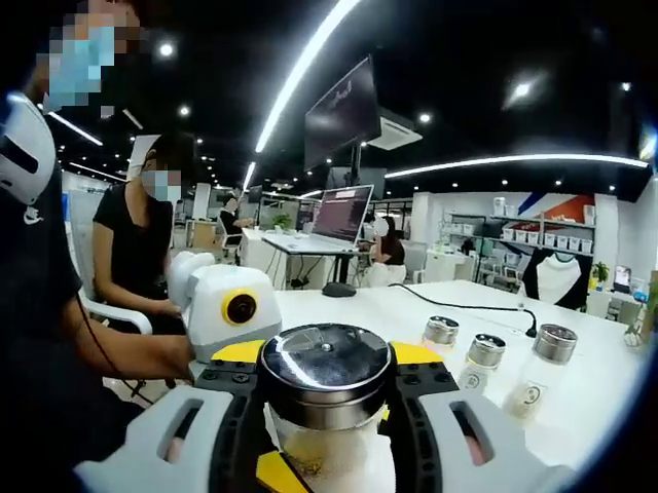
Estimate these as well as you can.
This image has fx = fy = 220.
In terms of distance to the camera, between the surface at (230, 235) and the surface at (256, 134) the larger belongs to the surface at (256, 134).
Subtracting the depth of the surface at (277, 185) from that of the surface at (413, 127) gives -3.03 metres.
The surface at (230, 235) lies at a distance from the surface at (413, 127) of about 3.35 metres.
